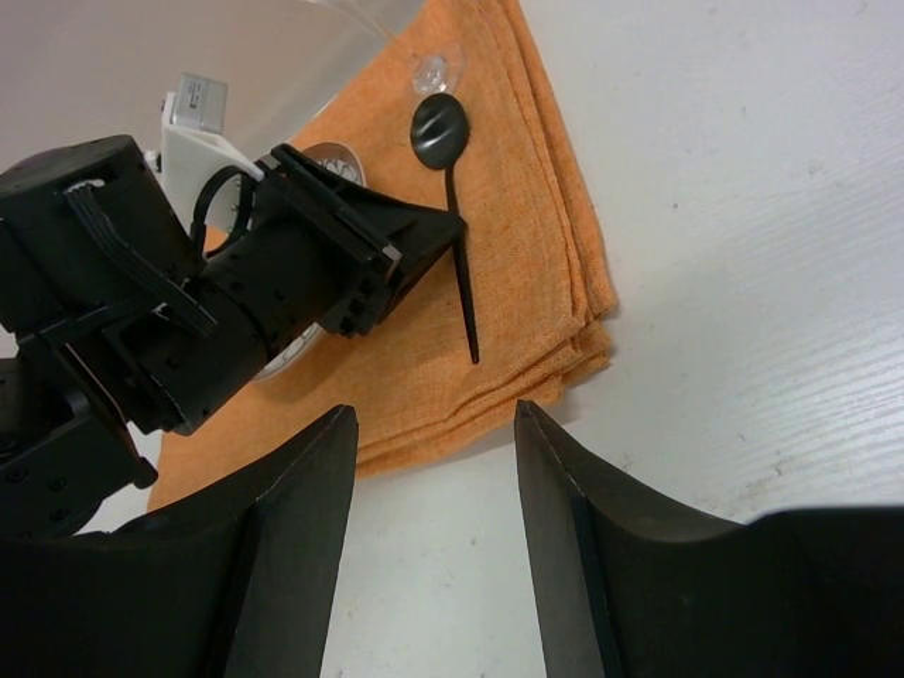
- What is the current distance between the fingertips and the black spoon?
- Around 28.7 cm to the black spoon.
